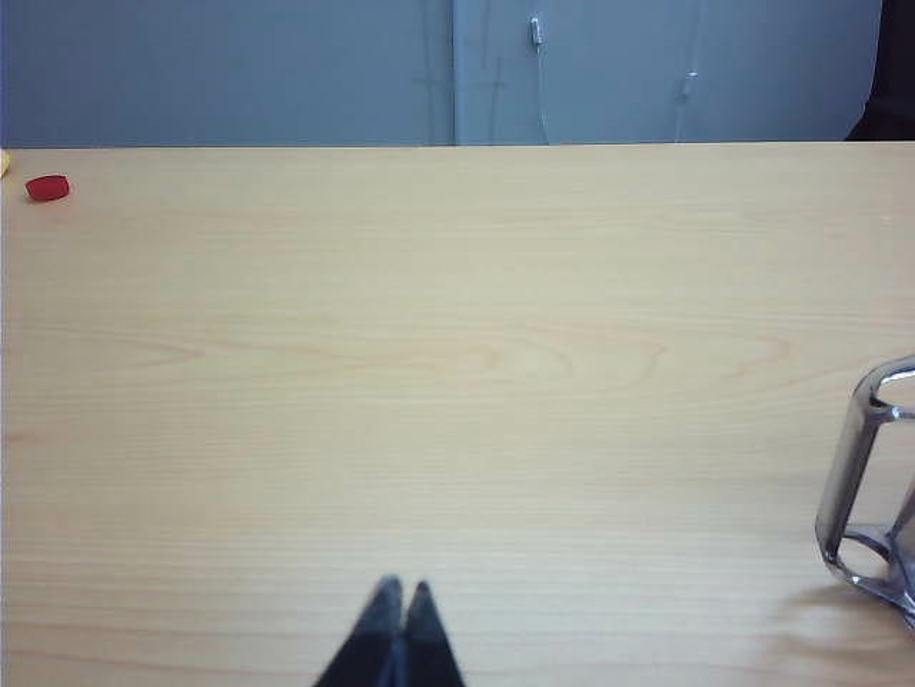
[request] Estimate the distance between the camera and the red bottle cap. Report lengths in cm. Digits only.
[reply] 58.6
